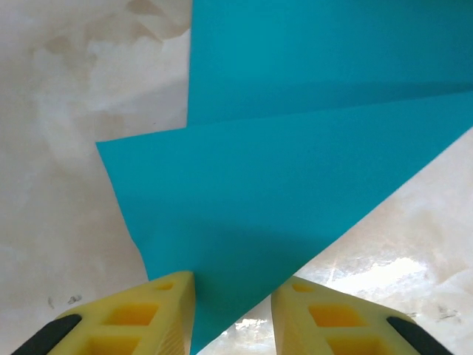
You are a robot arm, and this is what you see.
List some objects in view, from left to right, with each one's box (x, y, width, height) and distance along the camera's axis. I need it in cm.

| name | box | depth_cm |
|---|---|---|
| teal paper sheet | [98, 93, 375, 261] | 10.0 |
| teal paper sheet | [188, 0, 285, 126] | 11.3 |

